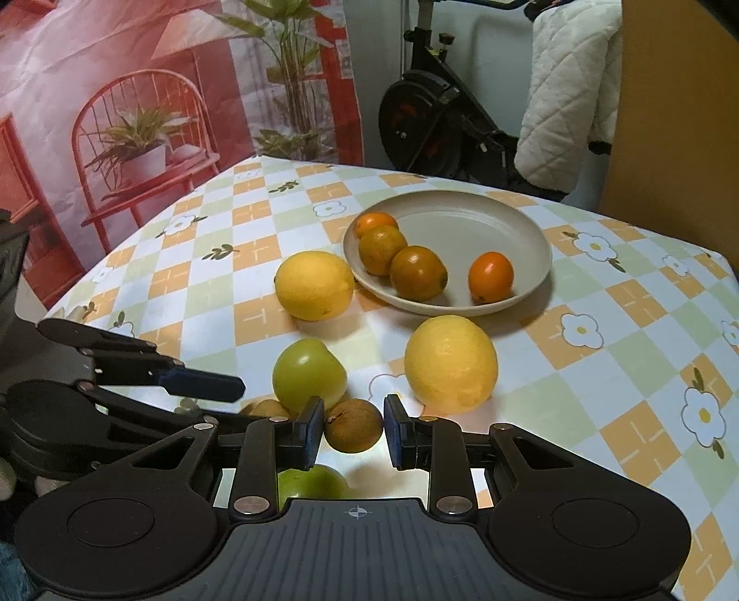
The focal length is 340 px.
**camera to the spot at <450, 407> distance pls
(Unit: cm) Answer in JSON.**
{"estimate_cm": 18.6}

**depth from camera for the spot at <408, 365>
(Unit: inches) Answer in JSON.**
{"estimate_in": 8.0}

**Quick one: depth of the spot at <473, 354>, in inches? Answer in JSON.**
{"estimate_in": 7.1}

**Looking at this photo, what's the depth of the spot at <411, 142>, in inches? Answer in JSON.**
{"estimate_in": 48.0}

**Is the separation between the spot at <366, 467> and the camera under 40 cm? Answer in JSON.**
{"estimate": true}

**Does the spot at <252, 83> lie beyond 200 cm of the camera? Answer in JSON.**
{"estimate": false}

